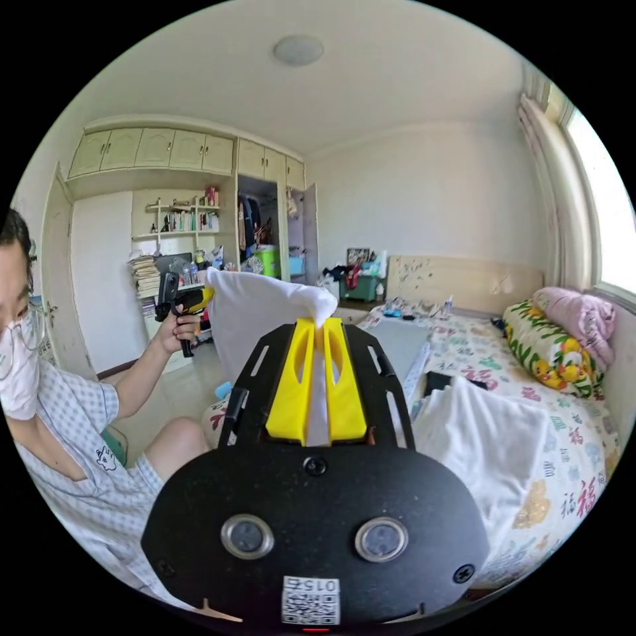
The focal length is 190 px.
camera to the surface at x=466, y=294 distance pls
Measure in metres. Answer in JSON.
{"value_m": 2.03}
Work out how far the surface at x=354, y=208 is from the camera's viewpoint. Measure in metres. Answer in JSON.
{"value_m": 2.74}
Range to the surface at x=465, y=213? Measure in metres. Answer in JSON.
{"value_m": 1.81}
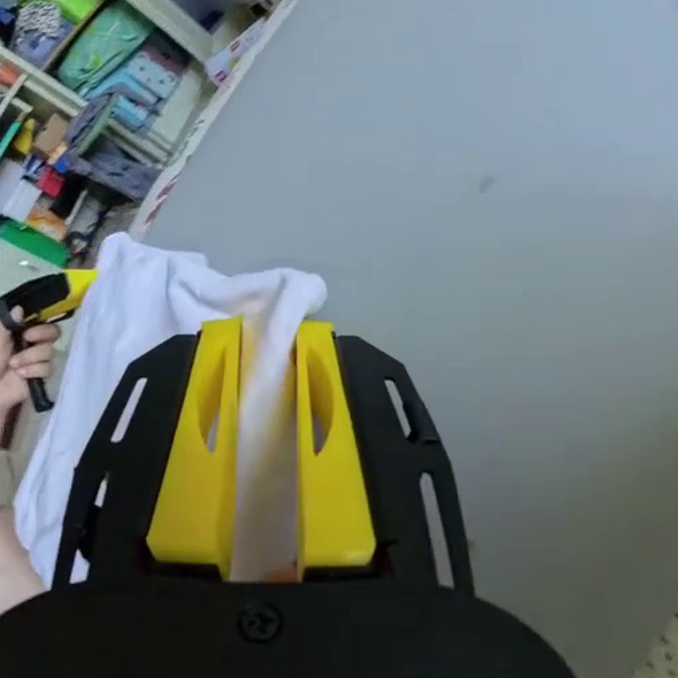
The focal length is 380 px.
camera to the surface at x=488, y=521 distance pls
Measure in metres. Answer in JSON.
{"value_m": 0.12}
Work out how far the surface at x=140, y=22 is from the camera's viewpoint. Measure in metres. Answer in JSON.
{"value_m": 2.11}
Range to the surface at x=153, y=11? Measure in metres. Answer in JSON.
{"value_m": 1.98}
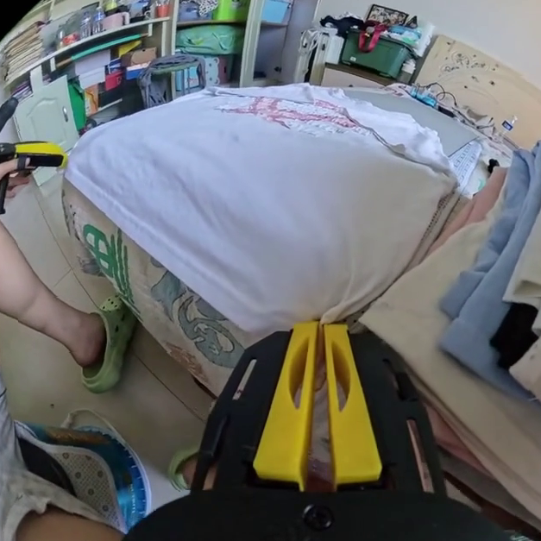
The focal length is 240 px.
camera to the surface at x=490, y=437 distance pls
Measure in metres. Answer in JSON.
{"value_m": 0.11}
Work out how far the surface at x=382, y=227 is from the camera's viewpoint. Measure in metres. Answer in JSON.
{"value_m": 0.32}
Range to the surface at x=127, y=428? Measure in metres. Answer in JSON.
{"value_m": 0.76}
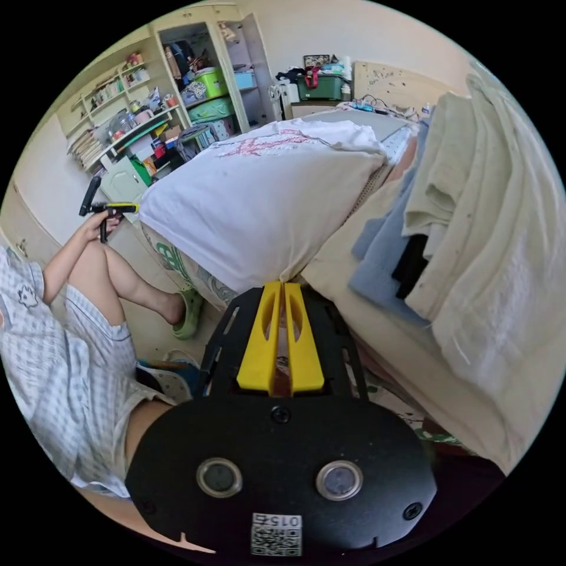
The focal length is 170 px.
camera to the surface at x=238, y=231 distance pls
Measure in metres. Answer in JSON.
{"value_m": 0.31}
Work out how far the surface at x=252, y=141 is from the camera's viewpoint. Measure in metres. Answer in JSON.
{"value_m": 0.57}
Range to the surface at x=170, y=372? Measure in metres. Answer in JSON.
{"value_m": 0.58}
